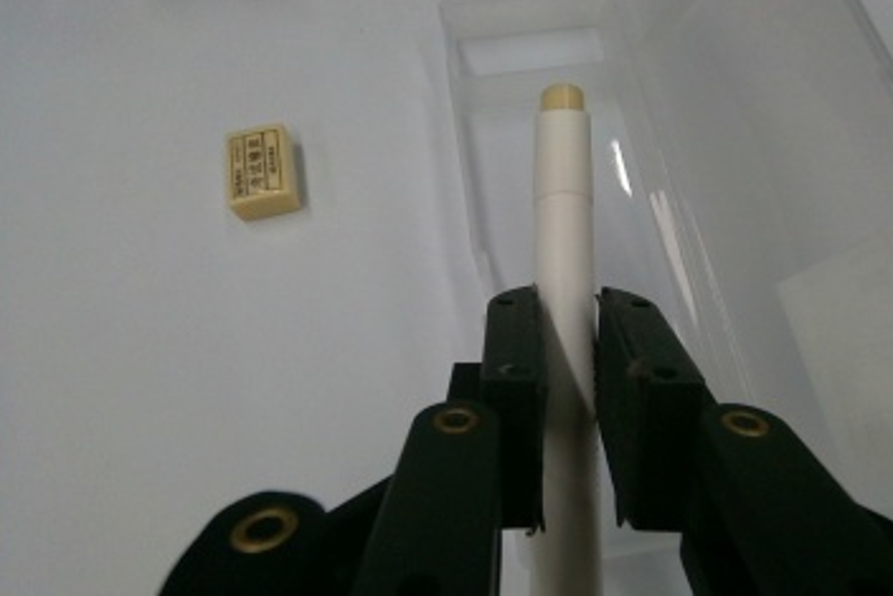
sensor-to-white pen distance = 0.09 m
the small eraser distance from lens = 0.20 m
